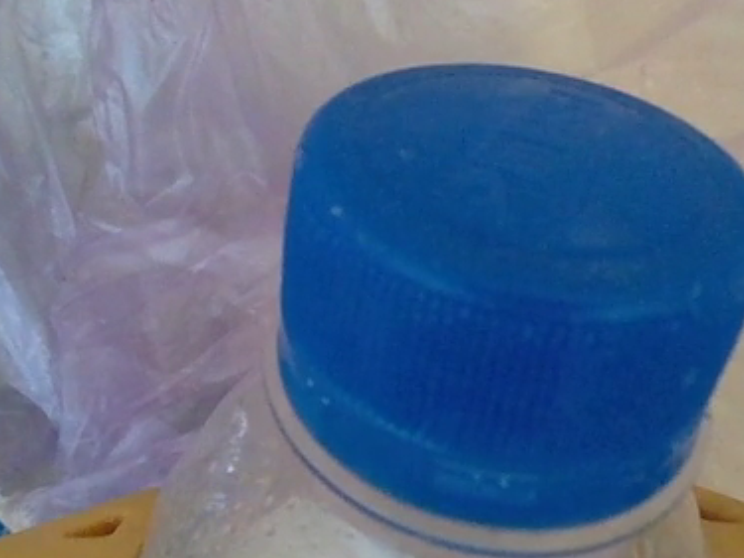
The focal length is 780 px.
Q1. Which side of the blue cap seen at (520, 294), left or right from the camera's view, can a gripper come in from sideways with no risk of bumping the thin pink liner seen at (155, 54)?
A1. right

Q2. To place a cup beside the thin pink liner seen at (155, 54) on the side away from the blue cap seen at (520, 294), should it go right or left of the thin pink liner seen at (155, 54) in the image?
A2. left

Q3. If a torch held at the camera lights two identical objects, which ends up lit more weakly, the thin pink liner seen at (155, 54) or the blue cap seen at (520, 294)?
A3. the thin pink liner

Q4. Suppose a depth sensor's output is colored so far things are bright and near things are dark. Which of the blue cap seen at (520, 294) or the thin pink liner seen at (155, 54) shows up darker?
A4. the blue cap

